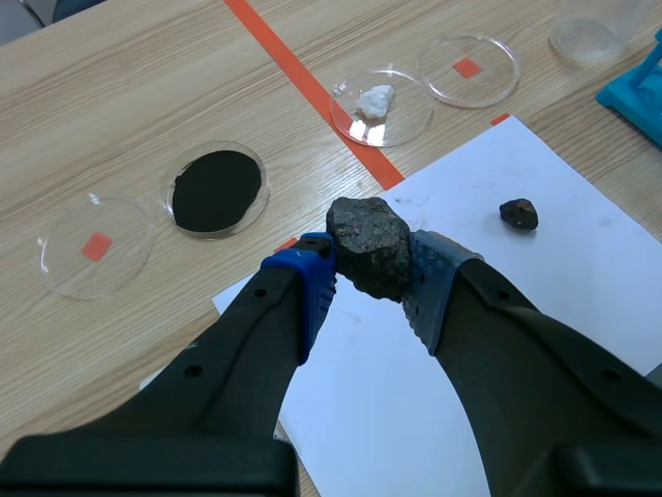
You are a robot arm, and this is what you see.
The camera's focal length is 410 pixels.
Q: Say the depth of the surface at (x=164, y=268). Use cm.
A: Its depth is about 30.7 centimetres.
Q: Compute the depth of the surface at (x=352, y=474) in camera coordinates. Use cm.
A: 24.3 centimetres, roughly.
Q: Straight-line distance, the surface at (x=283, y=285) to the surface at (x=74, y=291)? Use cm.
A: Somewhere around 27.0 centimetres.
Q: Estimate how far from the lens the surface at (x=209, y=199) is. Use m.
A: The surface at (x=209, y=199) sits about 0.324 metres away.
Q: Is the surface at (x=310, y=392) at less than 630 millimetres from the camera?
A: yes
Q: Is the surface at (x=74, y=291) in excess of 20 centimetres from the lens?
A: yes
